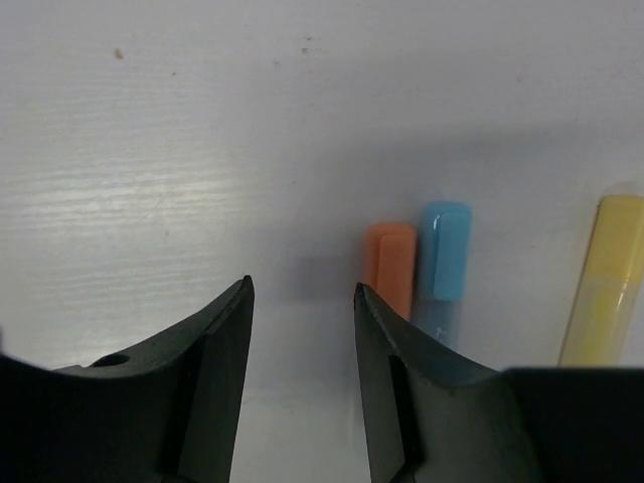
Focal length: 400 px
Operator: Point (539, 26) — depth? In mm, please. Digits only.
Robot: 184
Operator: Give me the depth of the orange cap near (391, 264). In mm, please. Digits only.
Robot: 178
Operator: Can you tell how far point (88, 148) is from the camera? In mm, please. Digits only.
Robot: 171
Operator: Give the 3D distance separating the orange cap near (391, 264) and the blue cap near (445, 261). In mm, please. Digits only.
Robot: 25
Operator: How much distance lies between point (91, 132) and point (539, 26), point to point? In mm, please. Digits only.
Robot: 211
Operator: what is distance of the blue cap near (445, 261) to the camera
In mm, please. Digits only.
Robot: 180
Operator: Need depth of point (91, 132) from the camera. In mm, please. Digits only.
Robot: 170
